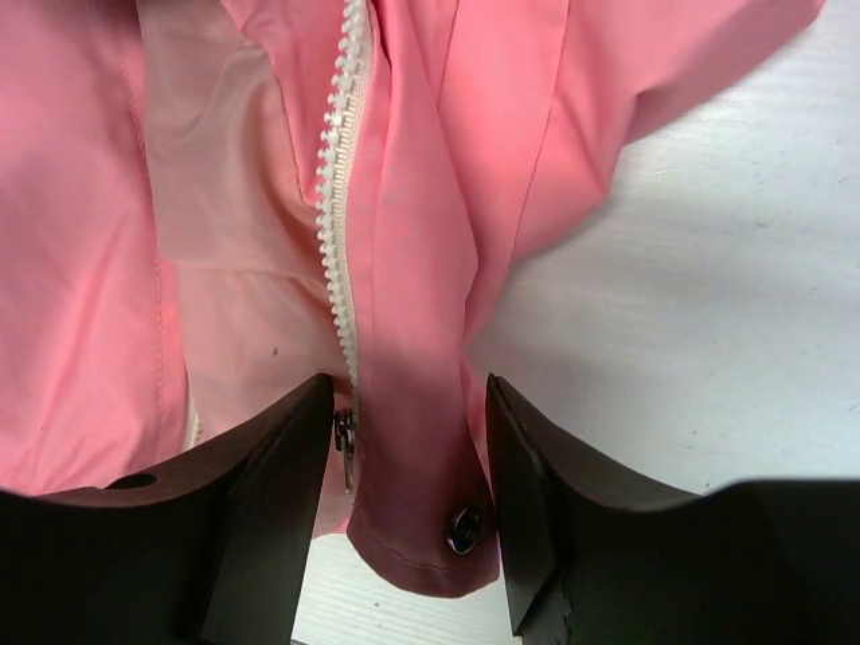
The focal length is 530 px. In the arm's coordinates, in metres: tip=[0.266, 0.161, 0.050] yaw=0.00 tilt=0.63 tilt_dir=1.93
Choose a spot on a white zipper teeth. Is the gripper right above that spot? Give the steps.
White zipper teeth: at (351, 79)
Going straight down, the gripper lands at: (407, 389)
Offset right in the image ~ -0.007 m
Offset up in the image ~ 0.079 m
Image right, in the arm's axes = (cos(yaw), sin(yaw)) = (cos(0.00), sin(0.00)) = (1.000, 0.000)
Image up, in the arm's axes = (-sin(yaw), cos(yaw)) = (0.000, 1.000)
Move = offset right * image right + offset up * image up = -0.007 * (1.000, 0.000) + 0.079 * (0.000, 1.000) = (-0.007, 0.079) m
Target = tip + move = (0.266, 0.161) + (-0.007, 0.079) = (0.259, 0.240) m
Length of the move = sqrt((-0.007)**2 + 0.079**2) = 0.079 m
Lined up (within 0.02 m)? 0.079 >= 0.02, so no
